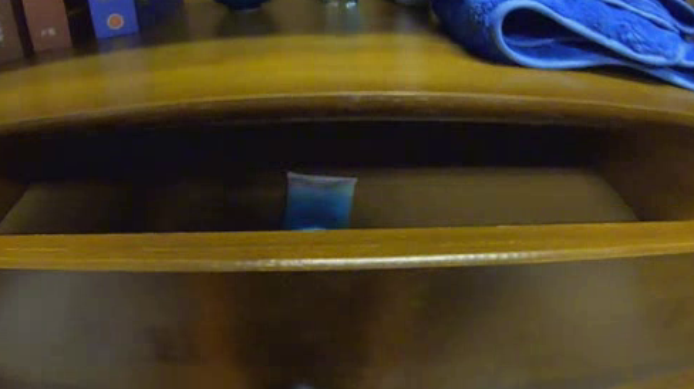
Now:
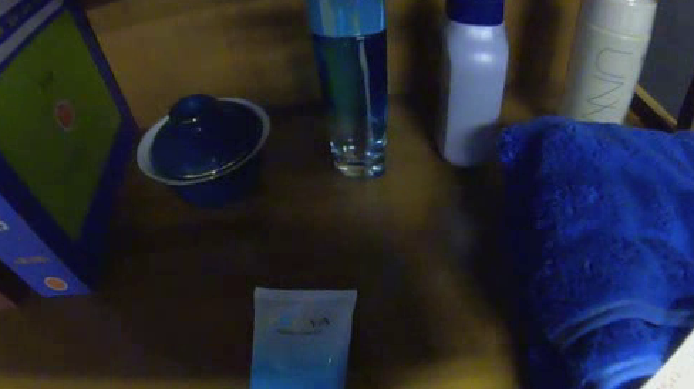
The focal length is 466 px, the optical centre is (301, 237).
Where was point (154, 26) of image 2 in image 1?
out of view
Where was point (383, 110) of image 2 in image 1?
out of view
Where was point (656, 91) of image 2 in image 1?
out of view
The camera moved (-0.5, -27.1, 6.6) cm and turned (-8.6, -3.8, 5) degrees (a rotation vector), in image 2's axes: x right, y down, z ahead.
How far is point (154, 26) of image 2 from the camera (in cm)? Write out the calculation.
Match in image 1: out of view, so can't triangulate
Depth ≈ 27.8 cm
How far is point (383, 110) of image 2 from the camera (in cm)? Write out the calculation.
Match in image 1: out of view, so can't triangulate
Depth ≈ 24.1 cm
